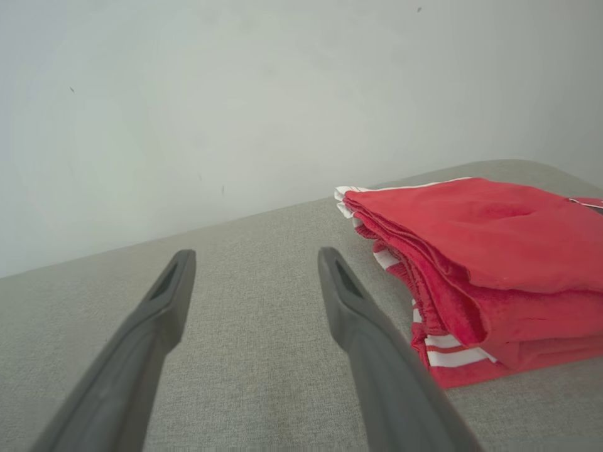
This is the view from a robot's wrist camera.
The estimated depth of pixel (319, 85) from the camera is 532 mm.
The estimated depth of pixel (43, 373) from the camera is 246 mm.
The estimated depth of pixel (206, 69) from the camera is 503 mm.
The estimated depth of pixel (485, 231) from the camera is 205 mm.
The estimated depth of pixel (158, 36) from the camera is 475 mm.
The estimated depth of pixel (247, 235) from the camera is 396 mm.
